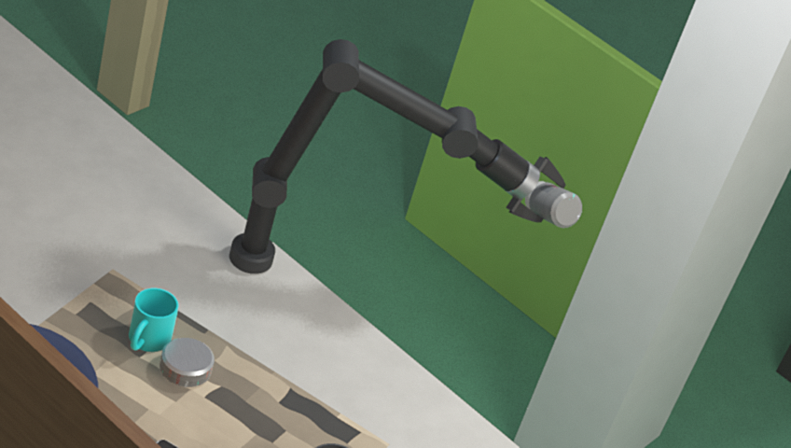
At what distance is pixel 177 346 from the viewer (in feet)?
9.24

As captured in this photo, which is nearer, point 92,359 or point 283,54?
point 92,359

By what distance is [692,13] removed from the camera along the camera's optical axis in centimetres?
333.7

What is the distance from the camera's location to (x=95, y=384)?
2.73 metres

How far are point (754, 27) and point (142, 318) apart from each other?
1.28 metres

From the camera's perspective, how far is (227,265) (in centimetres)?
304.4

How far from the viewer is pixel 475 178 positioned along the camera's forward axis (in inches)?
174.58

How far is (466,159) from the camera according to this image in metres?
4.43

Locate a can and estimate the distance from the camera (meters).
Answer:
(187, 362), 2.794 meters

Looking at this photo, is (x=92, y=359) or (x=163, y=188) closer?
(x=92, y=359)

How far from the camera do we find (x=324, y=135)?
4.86m

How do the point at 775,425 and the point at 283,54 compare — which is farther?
the point at 283,54

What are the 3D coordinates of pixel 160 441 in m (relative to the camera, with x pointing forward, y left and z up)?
(2.691, 0.363, -0.337)

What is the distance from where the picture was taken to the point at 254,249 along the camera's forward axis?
3.02m

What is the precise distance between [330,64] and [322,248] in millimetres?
1768

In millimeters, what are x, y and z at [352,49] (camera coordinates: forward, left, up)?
(2798, 70, 279)

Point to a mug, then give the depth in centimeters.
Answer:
(153,319), 279.5 centimeters

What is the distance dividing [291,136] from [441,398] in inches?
19.86

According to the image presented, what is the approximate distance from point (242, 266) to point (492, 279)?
62.36 inches
